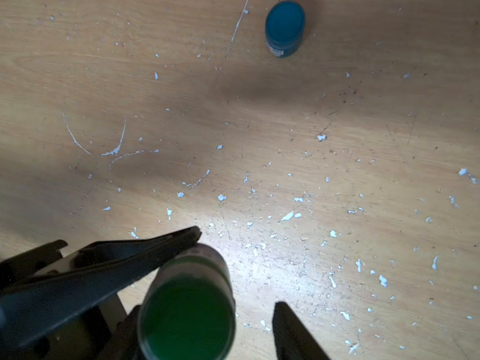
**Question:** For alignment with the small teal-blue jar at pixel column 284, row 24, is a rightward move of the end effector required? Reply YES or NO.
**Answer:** YES

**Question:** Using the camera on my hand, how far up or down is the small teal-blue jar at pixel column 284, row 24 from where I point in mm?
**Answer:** 108 millimetres up in the wrist view.

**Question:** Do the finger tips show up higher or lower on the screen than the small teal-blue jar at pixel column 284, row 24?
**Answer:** The finger tips are lower in the picture.

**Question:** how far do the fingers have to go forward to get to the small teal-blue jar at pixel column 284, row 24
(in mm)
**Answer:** The small teal-blue jar at pixel column 284, row 24: 175 millimetres.

